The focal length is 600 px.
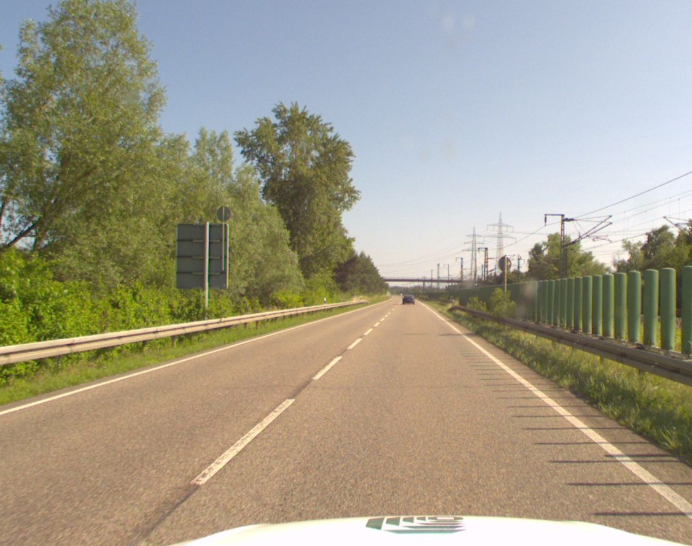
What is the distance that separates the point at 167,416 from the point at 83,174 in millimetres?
14546

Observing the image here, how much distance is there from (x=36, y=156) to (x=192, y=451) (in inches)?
609

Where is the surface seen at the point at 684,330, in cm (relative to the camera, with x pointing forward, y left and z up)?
(768, -465, -78)

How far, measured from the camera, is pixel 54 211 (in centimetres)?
2076

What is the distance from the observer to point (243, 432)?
672 cm

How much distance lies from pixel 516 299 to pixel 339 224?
45.9 meters

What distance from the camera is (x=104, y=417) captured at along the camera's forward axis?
795 centimetres

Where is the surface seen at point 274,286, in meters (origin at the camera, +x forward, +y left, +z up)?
(53.12, 5.99, -1.25)

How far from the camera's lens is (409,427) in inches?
264

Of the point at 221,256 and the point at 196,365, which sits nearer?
the point at 196,365

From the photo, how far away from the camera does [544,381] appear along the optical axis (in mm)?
9961

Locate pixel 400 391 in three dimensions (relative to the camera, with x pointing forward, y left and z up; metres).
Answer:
(9.29, -0.90, -1.85)

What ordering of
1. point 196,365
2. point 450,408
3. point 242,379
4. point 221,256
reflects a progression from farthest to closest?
point 221,256, point 196,365, point 242,379, point 450,408

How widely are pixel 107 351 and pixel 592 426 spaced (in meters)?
11.7

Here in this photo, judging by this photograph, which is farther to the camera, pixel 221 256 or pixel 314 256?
pixel 314 256

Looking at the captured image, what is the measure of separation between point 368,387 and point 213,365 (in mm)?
5079

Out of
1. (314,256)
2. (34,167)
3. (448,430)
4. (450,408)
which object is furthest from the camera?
(314,256)

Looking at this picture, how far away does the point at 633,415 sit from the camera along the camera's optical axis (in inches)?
260

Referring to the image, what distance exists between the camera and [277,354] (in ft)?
52.2

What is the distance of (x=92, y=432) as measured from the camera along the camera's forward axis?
23.0 ft

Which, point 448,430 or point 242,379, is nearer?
point 448,430

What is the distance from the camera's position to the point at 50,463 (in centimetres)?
571

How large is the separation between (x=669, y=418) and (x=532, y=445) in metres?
1.70
